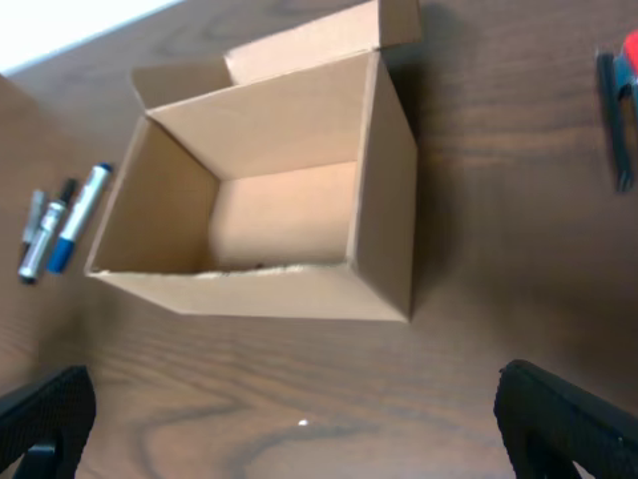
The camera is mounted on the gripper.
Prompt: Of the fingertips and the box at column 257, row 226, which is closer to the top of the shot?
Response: the box at column 257, row 226

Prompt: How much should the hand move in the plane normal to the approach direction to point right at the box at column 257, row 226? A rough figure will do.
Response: left 1 inch / down 3 inches

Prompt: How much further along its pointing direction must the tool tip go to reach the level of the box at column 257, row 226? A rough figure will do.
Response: 10 inches

